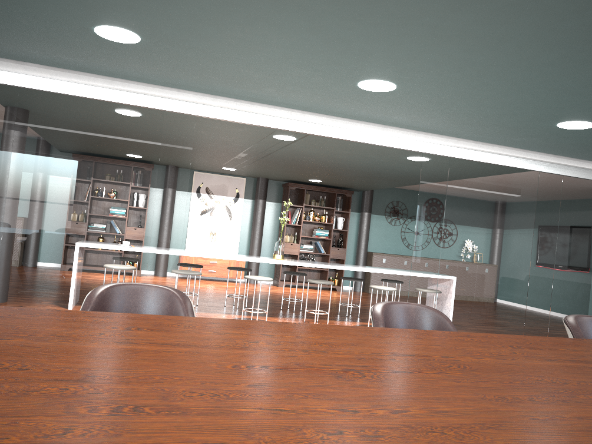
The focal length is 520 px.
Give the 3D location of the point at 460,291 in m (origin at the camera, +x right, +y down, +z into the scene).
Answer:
(1.52, 0.64, 4.81)

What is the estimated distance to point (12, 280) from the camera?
3.76m

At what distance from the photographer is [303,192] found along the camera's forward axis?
10038 millimetres

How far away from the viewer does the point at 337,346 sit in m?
1.58

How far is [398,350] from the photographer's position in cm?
162

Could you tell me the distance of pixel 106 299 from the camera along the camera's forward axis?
80.0 inches

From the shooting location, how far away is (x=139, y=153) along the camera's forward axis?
400cm

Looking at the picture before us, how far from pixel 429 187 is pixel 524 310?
1543 mm

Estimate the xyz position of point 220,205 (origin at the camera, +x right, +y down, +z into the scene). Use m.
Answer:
(-1.45, -0.32, 9.99)

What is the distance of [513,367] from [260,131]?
4138mm

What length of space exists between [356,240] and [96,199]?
7458 mm

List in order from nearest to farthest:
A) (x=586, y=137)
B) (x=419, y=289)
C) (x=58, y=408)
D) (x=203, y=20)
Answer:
(x=58, y=408), (x=203, y=20), (x=586, y=137), (x=419, y=289)

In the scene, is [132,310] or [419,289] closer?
[132,310]

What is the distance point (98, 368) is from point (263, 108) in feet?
10.9

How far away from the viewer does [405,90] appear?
339cm

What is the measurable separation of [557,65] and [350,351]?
2.02 m

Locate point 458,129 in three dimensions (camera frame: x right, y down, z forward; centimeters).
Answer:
(134, -77, 432)

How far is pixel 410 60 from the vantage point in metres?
2.83

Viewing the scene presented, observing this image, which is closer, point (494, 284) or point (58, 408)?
point (58, 408)

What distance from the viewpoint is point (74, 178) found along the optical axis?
3.87 metres

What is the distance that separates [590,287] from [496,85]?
3.13m

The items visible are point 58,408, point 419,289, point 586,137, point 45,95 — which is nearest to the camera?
point 58,408

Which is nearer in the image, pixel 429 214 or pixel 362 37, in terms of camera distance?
pixel 362 37
